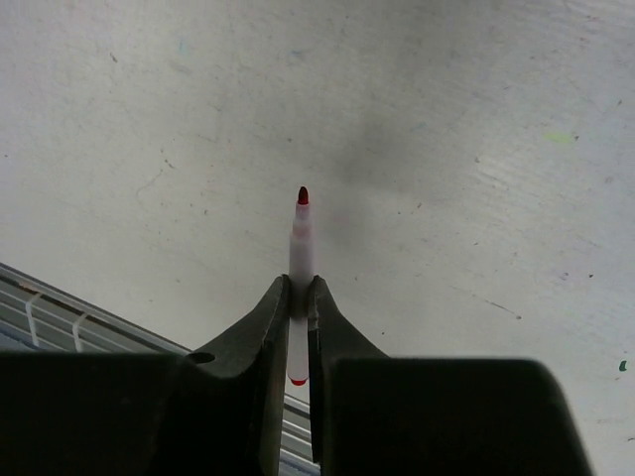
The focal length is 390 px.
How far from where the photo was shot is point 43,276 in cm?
30.9

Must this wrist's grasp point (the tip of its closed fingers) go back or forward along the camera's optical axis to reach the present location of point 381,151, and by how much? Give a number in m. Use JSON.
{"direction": "forward", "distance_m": 0.032}

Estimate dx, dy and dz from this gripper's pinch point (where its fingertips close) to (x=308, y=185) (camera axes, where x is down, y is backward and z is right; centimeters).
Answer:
(-4.7, -5.2, 0.1)

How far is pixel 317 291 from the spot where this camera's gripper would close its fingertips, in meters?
0.02

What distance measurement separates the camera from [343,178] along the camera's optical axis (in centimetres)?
19.4

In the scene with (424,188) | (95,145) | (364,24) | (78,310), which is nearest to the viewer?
(364,24)

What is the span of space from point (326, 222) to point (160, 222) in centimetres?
10.9

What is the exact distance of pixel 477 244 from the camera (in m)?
0.19

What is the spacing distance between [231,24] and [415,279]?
0.15 metres

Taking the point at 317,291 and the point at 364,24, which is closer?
the point at 317,291

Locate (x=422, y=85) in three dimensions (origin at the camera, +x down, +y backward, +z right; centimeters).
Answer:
(-6.6, -16.2, 4.4)

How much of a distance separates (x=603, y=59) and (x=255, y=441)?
0.17 meters

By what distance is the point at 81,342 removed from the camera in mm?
351

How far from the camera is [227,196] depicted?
0.22m

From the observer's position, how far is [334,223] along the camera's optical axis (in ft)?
0.69

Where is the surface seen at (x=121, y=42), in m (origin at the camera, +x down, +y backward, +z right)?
(-0.098, -0.186, -0.095)

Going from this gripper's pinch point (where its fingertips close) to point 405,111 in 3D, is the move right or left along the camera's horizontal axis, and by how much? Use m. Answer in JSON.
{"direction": "right", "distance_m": 0.045}

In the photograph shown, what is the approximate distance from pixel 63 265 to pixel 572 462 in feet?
1.11

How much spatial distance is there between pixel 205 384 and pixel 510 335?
0.22m

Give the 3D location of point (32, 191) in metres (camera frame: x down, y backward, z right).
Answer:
(-0.035, -0.260, -0.193)

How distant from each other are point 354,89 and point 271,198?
73mm

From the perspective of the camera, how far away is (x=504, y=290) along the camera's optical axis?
20.3cm

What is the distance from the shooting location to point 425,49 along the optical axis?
0.15m

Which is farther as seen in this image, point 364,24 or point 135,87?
point 135,87

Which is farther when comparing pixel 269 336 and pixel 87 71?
pixel 87 71

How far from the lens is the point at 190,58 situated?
0.18 meters

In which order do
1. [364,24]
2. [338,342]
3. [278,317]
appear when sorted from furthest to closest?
[364,24] → [278,317] → [338,342]
